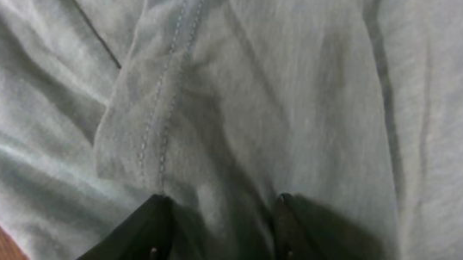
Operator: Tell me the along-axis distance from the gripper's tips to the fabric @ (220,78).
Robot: Along the tool axis, the fabric @ (220,78) sits beyond the tool tip by 2.6 cm.
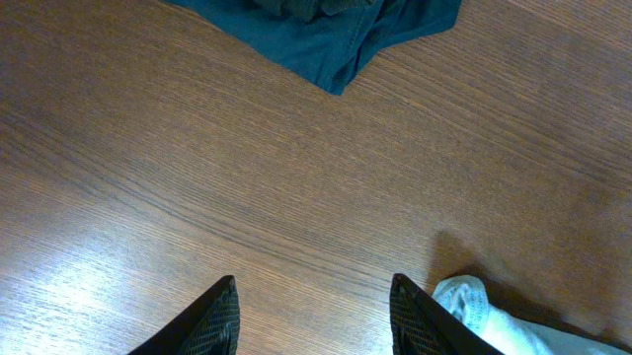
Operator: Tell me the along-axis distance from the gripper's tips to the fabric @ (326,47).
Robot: Along the tool axis, the fabric @ (326,47) sits beyond the tool tip by 16.6 cm.
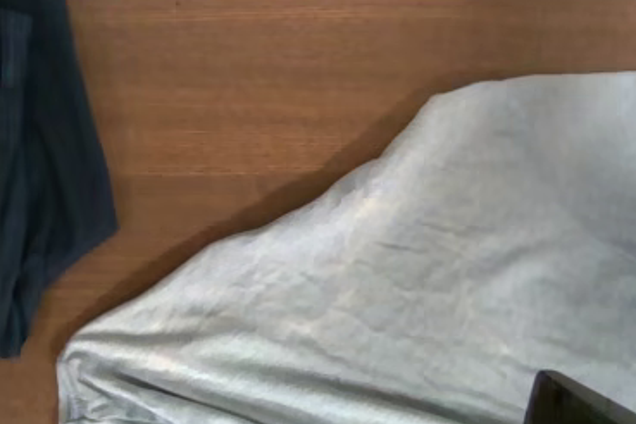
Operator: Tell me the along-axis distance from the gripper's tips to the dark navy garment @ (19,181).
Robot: Along the tool axis, the dark navy garment @ (19,181) sits beyond the tool tip by 25.5 cm.
